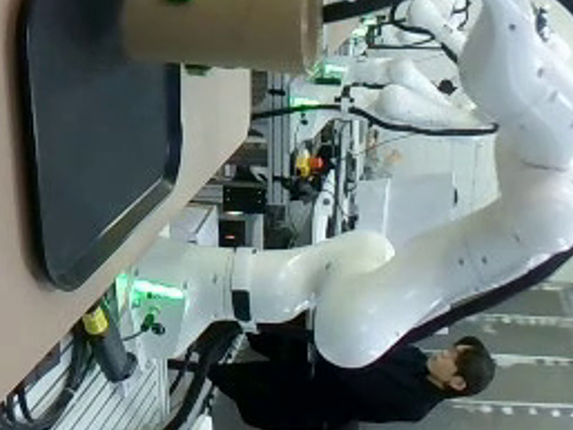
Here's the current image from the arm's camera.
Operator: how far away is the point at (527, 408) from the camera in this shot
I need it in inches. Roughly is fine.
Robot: About 188 in.
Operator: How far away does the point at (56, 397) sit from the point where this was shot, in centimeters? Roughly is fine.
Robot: Depth: 98 cm.
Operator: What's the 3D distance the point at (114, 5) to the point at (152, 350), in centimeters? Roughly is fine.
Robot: About 66 cm apart.
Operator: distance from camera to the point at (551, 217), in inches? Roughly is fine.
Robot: Looks like 35 in.
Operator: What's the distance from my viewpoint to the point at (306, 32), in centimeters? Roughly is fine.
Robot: Roughly 64 cm.
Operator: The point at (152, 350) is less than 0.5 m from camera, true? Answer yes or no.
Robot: No.
